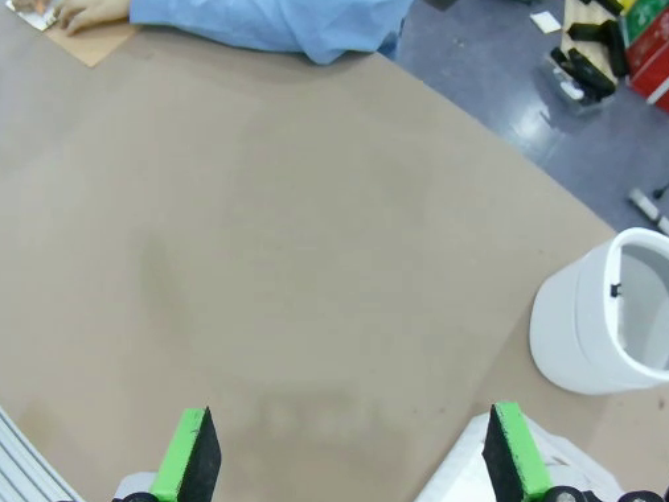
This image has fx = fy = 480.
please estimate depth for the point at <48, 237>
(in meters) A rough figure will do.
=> 0.46 m
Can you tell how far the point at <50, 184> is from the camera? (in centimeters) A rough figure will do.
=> 48 cm
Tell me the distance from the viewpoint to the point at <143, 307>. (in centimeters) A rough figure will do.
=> 45 cm
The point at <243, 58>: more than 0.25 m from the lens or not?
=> yes
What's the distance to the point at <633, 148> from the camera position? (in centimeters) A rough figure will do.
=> 172 cm
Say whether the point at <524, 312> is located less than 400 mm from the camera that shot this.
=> no
